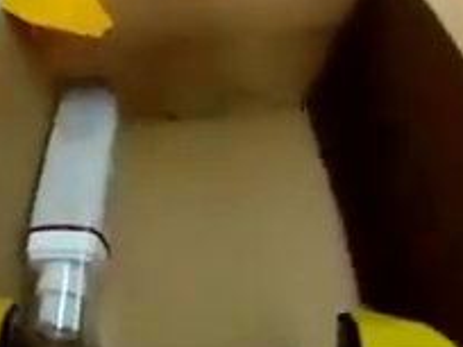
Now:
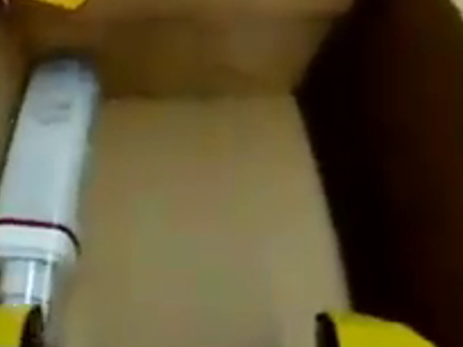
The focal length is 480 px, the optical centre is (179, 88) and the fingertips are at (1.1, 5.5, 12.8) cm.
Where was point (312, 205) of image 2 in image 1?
[323, 209]
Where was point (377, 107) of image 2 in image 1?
[378, 113]
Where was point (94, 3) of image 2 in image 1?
[116, 32]
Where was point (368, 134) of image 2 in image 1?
[372, 139]
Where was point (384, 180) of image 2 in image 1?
[387, 180]
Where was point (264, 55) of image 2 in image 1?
[273, 71]
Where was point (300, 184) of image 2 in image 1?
[312, 191]
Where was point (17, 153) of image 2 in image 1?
[51, 166]
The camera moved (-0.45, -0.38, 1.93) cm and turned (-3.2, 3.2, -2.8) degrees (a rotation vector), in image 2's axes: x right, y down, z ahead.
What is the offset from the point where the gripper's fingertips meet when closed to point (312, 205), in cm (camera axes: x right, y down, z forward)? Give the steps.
Same point in image 1: (323, 209)
Lens distortion: large, but it has little effect on this depth
Without the rotation = (323, 209) rotated by (3.2, -3.2, 2.8) degrees = (287, 185)
Parallax in x = 287 - 312 = -25 px
Pixels from centre = 287 - 179 = 108 px
Depth = (focal length * move right - pixels from centre * move ahead) / parallax = (480 * (-0.45) - 108 * 1.93) / (-25) = (-216 - 208.44) / (-25) = -424.44 / (-25) = 17.0 cm
Right of the camera ≈ 4.9 cm
Down from the camera ≈ 4.3 cm
Offset = (right, down, depth) - fingertips = (4.9, 4.3, 17.0) - (1.1, 5.5, 12.8) = (3.8, -1.2, 4.2) cm
Between the fingers? no
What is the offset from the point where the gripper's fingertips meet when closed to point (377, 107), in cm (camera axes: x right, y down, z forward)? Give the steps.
Same point in image 1: (378, 113)
Lens distortion: large, but it has little effect on this depth
Without the rotation = (378, 113) rotated by (3.2, -3.2, 2.8) degrees = (346, 95)
Parallax in x = 346 - 377 = -31 px
Pixels from centre = 346 - 179 = 167 px
Depth = (focal length * move right - pixels from centre * move ahead) / parallax = (480 * (-0.45) - 167 * 1.93) / (-31) = (-216 - 322.31) / (-31) = -538.31 / (-31) = 17.4 cm
Right of the camera ≈ 7.7 cm
Down from the camera ≈ 0.7 cm
Offset = (right, down, depth) - fingertips = (7.7, 0.7, 17.4) - (1.1, 5.5, 12.8) = (6.6, -4.8, 4.6) cm
Between the fingers? no
